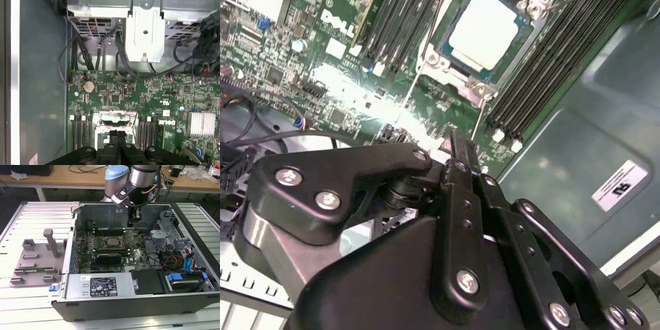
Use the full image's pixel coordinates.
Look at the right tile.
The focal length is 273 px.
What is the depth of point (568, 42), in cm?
22.0
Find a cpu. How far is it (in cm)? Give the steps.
Location: (485, 34)
Opposite edges: (460, 19), (507, 47)
Size in the image = √((507 − 460)² + (47 − 19)²) = 55 px
True size ≈ 4.3 cm
Distance = focal length × true size / size in the image = 273 × 4.3 / 55 = 21.3 cm
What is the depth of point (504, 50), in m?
0.22
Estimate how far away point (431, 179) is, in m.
0.12
